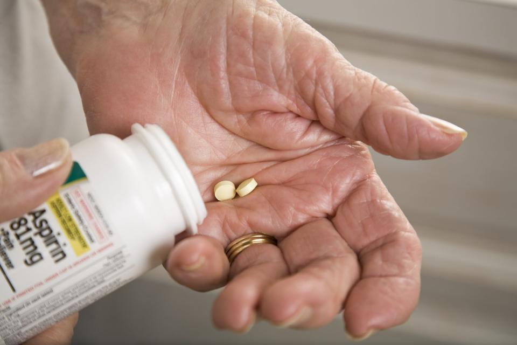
distance from camera to the gold wedding ring in inches? Digits only. Answer: 11.1
Need depth of the bottle neck from the camera. In inches, please. Digits only. Answer: 10.2
What's the range from the camera to point (453,108) in inches? Digits only. Answer: 15.5
Point (100,213) is how far from the camera in inches? Digits only. Answer: 9.8
Could you estimate how far point (166,159) is from the camera in inches? Digits only. Answer: 10.3
depth from camera for point (60,259)
In inches, please. Digits only. Answer: 9.7
